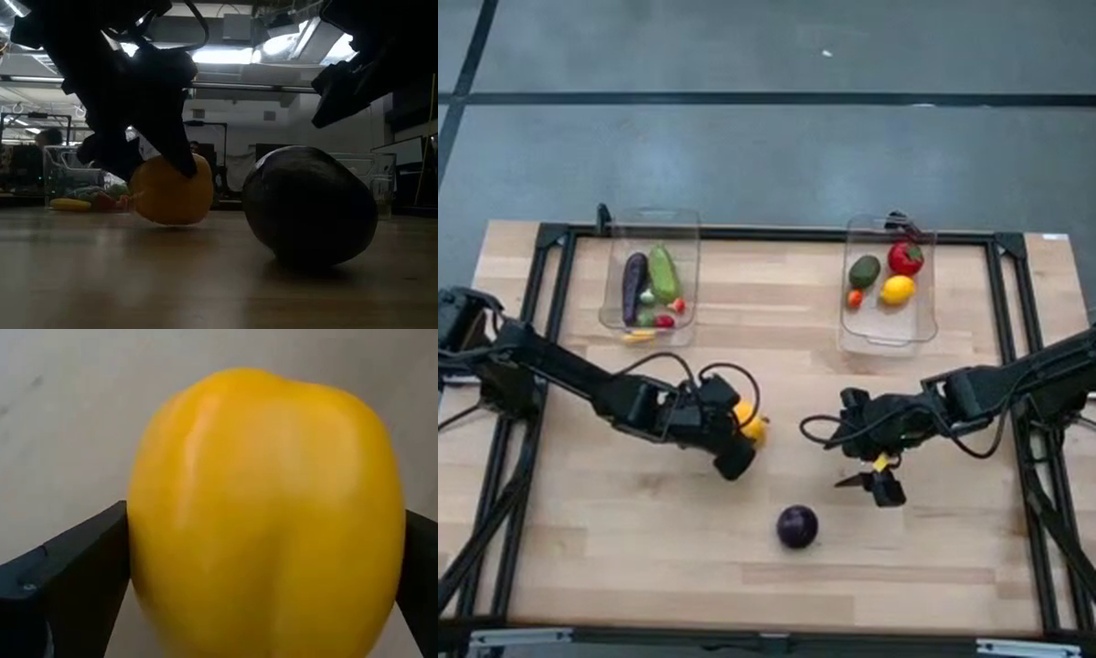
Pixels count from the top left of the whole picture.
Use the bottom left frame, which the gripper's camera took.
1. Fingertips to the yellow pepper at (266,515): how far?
3.3 cm
